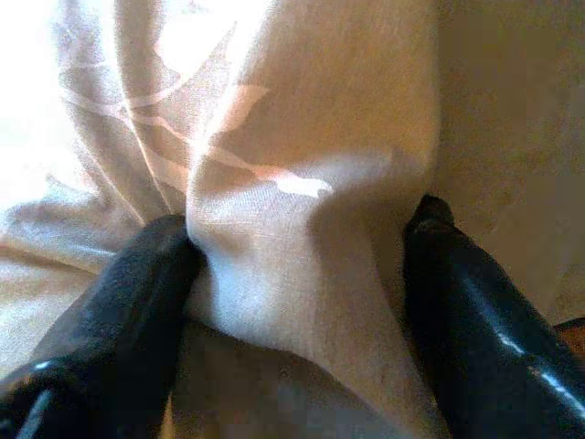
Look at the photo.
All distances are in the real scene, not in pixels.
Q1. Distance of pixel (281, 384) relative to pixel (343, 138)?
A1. around 5.0 cm

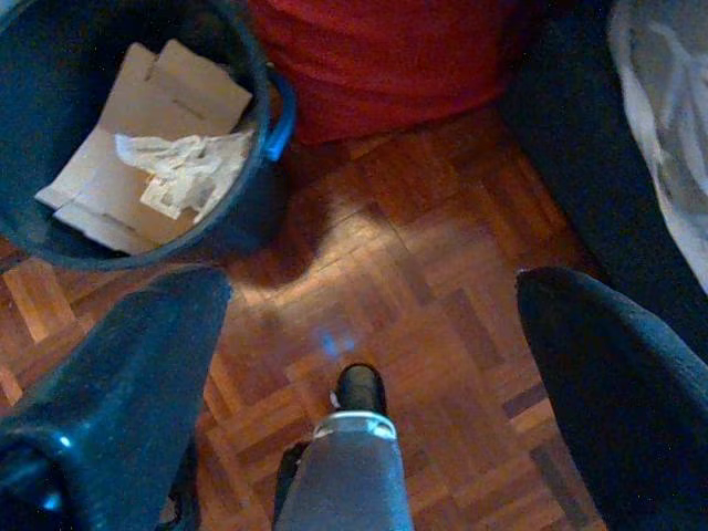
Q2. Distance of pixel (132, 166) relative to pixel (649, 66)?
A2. around 56.1 cm

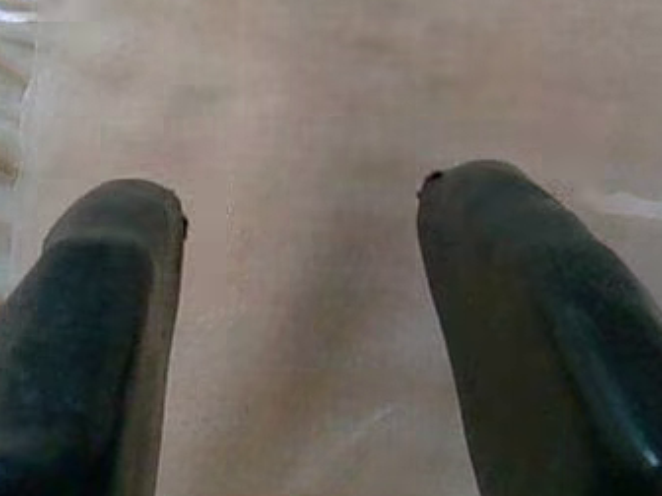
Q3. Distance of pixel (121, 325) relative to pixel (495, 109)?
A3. around 10.7 cm

